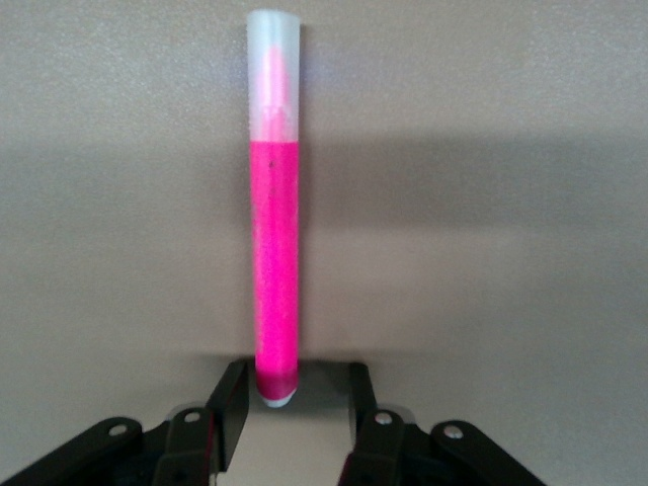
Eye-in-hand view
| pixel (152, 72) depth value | 12.4 cm. |
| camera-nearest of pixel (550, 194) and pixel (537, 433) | Pixel (550, 194). |
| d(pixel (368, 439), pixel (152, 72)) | 12.8 cm. |
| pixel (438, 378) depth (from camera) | 15.5 cm. |
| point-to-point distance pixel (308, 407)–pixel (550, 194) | 12.2 cm. |
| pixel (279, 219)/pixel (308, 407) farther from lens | Pixel (308, 407). |
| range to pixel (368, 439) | 10.5 cm. |
